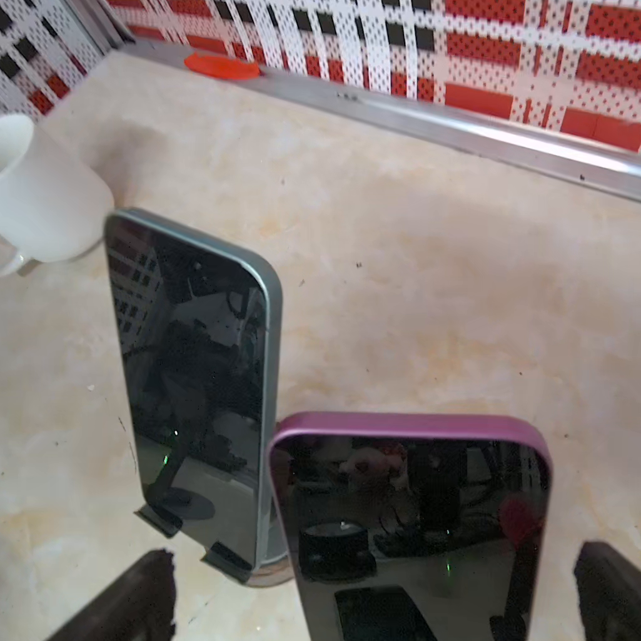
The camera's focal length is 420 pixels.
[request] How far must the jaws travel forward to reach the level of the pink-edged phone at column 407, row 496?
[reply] Approximately 0.017 meters.
